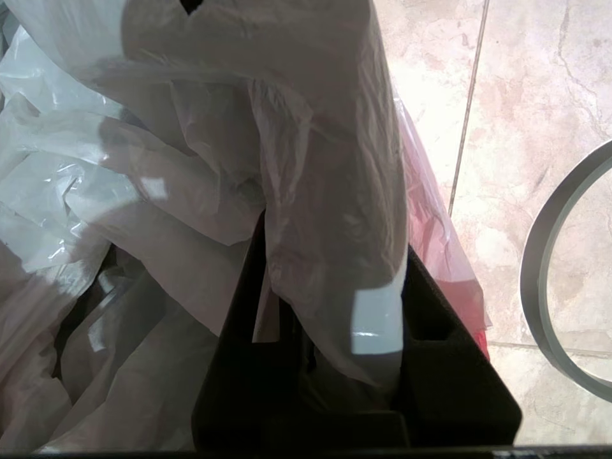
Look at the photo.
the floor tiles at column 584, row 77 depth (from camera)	11.7 inches
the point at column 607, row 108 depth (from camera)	11.9 inches
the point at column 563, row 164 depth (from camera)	12.1 inches
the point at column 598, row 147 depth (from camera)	12.0 inches
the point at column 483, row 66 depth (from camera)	11.5 inches
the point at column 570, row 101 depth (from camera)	11.8 inches
